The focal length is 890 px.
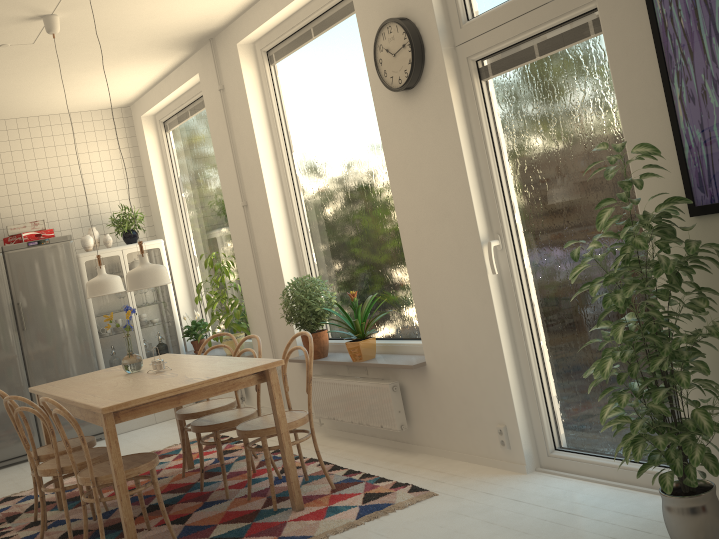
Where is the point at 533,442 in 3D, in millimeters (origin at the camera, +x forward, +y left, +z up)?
(4323, -834, -828)

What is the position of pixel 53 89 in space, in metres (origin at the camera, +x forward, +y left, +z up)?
(6.98, 2.45, 1.44)

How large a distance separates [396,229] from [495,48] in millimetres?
1434

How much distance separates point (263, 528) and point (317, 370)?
185cm

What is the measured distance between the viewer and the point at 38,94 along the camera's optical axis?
23.1ft

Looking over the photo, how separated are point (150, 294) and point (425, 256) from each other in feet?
12.7

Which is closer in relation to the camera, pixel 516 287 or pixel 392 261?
pixel 516 287

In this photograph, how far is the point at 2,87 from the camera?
6579 millimetres

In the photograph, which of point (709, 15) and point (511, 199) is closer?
point (709, 15)

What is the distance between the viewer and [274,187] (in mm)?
6179

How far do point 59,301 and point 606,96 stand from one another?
5257 mm

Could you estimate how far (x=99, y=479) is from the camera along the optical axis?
4100mm

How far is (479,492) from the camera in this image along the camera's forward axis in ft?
13.6

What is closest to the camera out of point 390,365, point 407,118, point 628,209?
point 628,209

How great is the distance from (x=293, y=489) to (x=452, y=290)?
126 centimetres

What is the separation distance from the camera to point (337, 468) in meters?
5.06

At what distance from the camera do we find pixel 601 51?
140 inches

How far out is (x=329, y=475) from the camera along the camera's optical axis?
16.2 ft

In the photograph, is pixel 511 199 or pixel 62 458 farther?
pixel 62 458

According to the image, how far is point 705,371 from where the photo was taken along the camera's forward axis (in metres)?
2.85

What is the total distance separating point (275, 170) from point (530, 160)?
8.45ft

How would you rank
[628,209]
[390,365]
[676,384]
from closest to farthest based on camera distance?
[628,209] < [676,384] < [390,365]

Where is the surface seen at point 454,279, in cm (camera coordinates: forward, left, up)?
(449, -48, -5)
